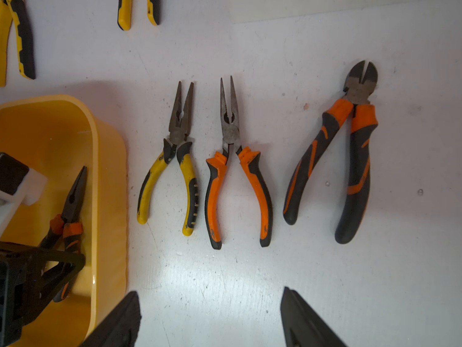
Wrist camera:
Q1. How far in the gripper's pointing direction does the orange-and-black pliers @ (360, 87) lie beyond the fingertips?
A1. About 5.9 in.

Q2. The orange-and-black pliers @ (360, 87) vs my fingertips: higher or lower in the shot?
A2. In the shot, the orange-and-black pliers @ (360, 87) appears higher than the fingertips.

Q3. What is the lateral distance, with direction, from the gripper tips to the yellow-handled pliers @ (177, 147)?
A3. 1.8 in left or so.

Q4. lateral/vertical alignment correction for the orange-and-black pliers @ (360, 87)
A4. It needs 5.3 in right and 3.0 in up.

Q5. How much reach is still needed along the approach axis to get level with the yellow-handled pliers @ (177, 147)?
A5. 6.5 in forward.

